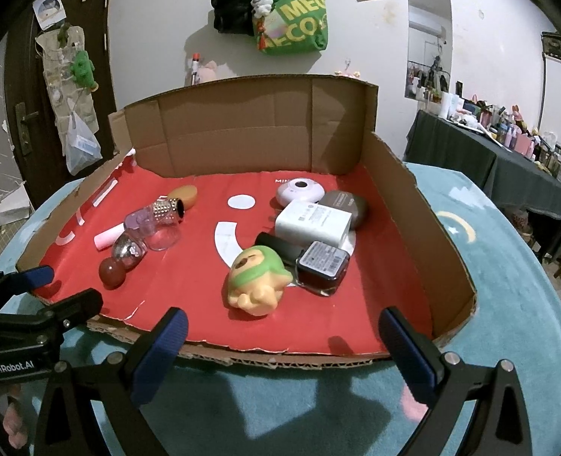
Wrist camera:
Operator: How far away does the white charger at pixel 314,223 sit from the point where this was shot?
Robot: 19.0 cm
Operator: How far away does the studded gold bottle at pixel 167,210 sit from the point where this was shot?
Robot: 22.0 cm
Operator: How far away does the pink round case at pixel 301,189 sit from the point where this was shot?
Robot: 24.1 cm
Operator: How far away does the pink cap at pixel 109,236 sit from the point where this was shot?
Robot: 20.2 cm
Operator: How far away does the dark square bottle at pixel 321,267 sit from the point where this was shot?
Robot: 15.8 cm
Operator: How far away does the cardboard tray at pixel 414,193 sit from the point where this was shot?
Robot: 14.8 cm
